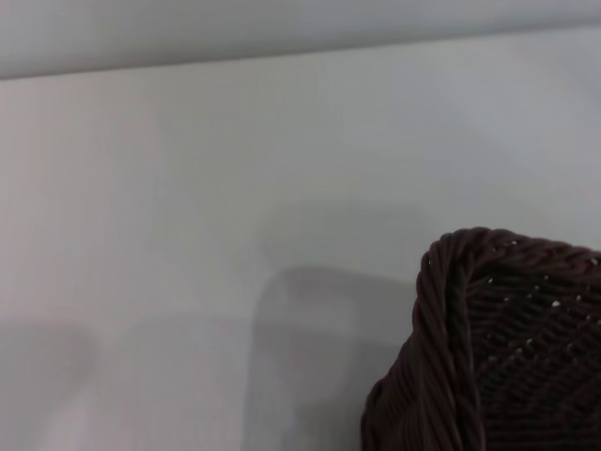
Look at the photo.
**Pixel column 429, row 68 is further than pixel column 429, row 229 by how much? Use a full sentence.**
Along the viewing axis, pixel column 429, row 68 lies beyond pixel column 429, row 229 by 8 cm.

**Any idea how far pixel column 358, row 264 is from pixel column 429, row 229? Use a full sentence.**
The distance from pixel column 358, row 264 to pixel column 429, row 229 is 5 cm.

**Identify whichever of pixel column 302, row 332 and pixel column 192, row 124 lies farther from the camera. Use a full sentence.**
For pixel column 302, row 332 versus pixel column 192, row 124, the deeper object is pixel column 192, row 124.

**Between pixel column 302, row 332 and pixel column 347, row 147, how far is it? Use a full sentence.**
The distance from pixel column 347, row 147 to pixel column 302, row 332 is 12 cm.

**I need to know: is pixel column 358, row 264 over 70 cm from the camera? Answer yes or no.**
No.

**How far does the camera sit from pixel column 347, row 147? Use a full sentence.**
The camera sees pixel column 347, row 147 at a depth of 34 cm.

